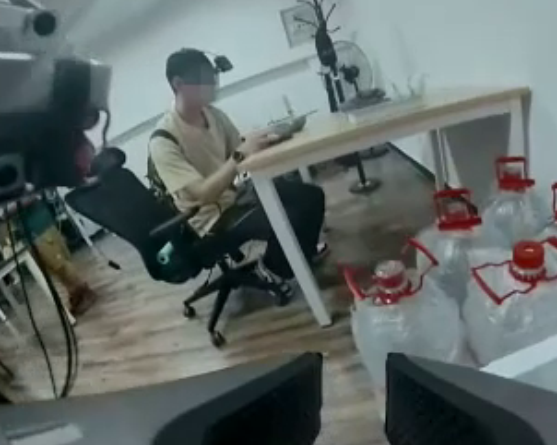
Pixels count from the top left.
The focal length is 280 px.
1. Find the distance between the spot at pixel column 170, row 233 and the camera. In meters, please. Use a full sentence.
The spot at pixel column 170, row 233 has a depth from the camera of 1.29 m.
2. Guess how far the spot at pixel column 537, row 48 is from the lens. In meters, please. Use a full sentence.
The distance between the lens and the spot at pixel column 537, row 48 is 0.52 m.
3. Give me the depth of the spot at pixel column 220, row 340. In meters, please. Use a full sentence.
From the lens, the spot at pixel column 220, row 340 is about 1.41 m away.
